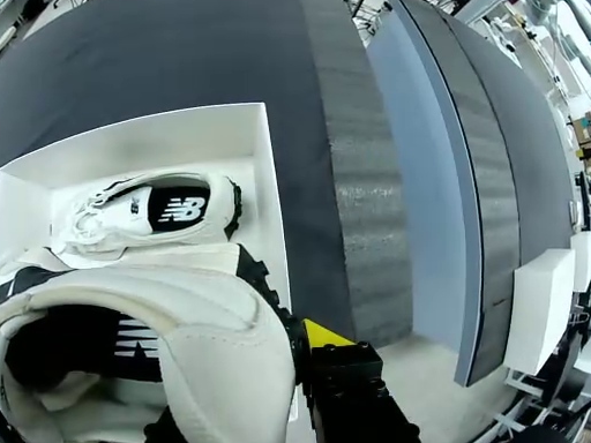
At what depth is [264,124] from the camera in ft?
0.66

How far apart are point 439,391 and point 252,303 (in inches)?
79.03

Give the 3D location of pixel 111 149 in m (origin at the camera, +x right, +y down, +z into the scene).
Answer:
(-0.211, -0.086, 0.214)

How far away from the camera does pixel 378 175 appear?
38.5 centimetres

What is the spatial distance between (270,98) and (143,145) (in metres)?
0.21

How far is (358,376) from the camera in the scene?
0.231 feet

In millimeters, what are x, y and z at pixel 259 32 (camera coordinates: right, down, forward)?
(-65, -373, 371)

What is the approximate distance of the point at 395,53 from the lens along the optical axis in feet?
2.06

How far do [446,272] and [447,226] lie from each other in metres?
0.12

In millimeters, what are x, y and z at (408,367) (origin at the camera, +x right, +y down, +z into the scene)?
(712, 894, 1199)

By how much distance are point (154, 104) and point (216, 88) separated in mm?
108

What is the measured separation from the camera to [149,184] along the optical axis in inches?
9.70

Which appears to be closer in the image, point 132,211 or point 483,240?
point 132,211

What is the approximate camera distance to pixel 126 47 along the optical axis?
1.022 feet

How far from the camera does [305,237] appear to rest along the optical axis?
34.6 cm

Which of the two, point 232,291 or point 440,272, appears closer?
point 232,291

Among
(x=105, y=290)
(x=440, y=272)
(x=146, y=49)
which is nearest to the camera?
(x=105, y=290)

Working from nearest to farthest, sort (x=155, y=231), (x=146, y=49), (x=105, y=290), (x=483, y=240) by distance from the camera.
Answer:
1. (x=105, y=290)
2. (x=155, y=231)
3. (x=146, y=49)
4. (x=483, y=240)

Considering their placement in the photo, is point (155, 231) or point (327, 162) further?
point (327, 162)

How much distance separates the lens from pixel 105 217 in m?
0.21

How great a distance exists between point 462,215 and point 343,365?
1.906 ft

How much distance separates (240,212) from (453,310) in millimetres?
581

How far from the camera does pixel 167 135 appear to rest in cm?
22.4
